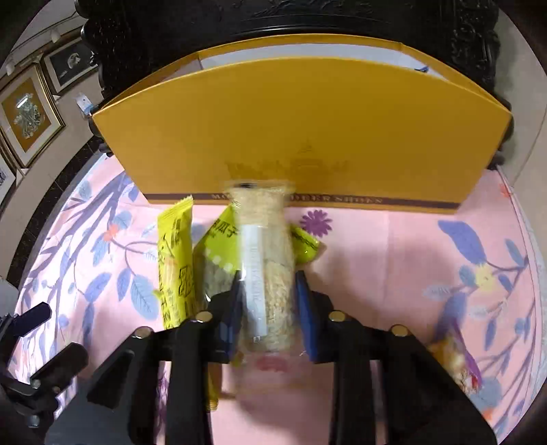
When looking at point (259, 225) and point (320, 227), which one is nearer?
point (259, 225)

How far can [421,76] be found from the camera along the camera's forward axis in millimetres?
66

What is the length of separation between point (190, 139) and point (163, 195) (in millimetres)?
85

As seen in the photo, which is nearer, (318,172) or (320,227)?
(318,172)

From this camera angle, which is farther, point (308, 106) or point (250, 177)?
point (250, 177)

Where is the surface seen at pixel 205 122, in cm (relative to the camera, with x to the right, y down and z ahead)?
(-4.1, -6.3, 11.6)

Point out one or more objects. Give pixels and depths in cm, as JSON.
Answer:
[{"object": "green packet", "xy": [218, 246], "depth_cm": 14.1}, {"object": "smooth yellow cardboard box", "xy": [301, 126], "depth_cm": 11.1}]

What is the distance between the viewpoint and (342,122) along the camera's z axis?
0.341ft

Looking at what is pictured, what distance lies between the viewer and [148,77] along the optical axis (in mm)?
164

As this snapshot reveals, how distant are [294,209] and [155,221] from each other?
0.456 ft

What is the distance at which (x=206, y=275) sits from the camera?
0.132m

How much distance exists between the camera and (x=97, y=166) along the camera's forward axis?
31.4 centimetres

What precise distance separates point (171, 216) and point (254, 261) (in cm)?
6.9

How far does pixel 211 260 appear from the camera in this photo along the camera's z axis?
136mm

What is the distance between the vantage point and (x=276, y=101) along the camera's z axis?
0.328 feet

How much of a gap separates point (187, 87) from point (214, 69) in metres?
0.021

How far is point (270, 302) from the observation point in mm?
102

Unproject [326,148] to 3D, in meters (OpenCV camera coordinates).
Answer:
(0.034, -0.047, 0.122)
